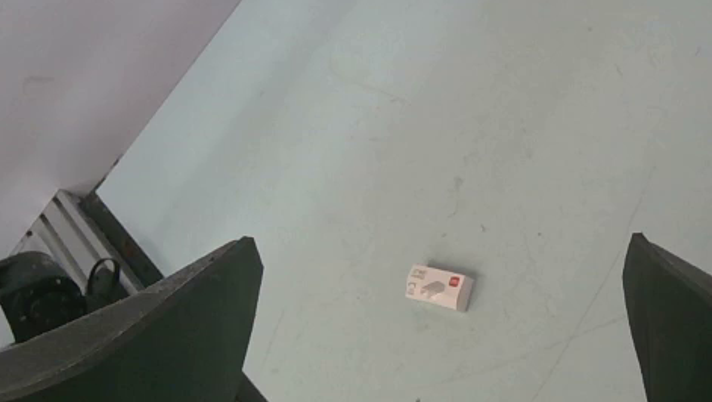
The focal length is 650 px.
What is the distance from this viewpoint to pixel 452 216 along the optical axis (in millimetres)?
587

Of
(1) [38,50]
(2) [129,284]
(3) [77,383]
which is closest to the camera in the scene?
(3) [77,383]

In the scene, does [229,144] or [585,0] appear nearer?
[585,0]

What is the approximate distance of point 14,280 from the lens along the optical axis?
2.208 ft

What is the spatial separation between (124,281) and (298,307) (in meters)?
0.271

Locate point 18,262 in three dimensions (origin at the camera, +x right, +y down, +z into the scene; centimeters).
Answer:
(-33.0, 6.0, 69.9)

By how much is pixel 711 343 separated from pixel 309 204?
2.009ft

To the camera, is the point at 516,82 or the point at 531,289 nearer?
the point at 531,289

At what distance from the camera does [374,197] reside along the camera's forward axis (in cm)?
65.2

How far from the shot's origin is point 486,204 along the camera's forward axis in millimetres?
571

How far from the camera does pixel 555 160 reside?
0.547m

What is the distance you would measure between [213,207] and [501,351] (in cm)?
40.8

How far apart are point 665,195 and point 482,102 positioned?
205 millimetres

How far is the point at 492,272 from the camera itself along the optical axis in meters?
0.541

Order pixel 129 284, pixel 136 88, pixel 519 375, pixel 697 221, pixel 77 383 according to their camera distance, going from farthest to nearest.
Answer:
pixel 136 88, pixel 129 284, pixel 519 375, pixel 697 221, pixel 77 383

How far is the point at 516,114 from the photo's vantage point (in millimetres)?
591

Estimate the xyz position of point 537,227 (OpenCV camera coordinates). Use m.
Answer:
(0.153, 0.022, 0.533)

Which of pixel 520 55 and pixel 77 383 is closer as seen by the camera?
pixel 77 383

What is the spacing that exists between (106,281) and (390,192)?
0.380m

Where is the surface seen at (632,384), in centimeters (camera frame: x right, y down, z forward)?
(19.5, 13.0, 44.1)

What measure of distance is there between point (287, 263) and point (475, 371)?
244mm

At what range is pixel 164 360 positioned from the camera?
103mm

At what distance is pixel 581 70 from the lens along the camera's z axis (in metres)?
0.568
